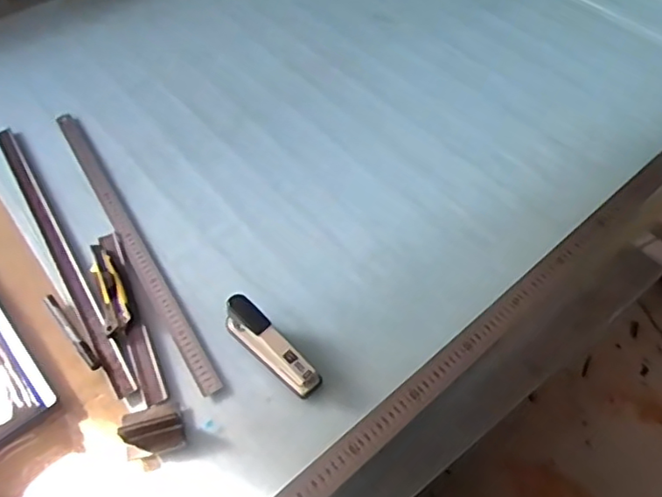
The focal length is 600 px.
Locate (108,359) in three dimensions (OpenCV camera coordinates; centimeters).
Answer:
(-28.3, 14.1, 75.6)

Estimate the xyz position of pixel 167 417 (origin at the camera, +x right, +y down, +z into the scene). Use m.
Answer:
(-0.194, 0.200, 0.703)

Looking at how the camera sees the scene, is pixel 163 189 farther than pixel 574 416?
No

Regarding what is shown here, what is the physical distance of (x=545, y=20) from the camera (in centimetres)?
117.5

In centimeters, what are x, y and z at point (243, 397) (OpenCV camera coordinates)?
(-10.8, 18.3, 73.1)

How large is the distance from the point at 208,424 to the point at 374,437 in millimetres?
196

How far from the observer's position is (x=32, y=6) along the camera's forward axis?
1.35 metres

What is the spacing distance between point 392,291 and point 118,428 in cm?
38.2

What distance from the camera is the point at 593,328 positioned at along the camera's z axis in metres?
0.79

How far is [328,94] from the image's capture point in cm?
99.1

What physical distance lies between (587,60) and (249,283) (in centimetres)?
74.8

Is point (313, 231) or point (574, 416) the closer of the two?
point (313, 231)

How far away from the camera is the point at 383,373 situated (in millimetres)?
733

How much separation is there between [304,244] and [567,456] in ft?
3.26

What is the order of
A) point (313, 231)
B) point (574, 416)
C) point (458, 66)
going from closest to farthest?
point (313, 231), point (458, 66), point (574, 416)

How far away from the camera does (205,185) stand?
923 millimetres

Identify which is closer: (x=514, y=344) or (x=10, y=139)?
(x=514, y=344)

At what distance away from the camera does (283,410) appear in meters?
0.72

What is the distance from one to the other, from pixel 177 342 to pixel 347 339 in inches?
8.72

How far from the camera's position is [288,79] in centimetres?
97.7

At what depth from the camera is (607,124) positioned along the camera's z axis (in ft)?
3.25

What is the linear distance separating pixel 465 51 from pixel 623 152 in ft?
1.15

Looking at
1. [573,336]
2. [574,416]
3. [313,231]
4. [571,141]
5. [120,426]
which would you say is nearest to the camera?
[120,426]
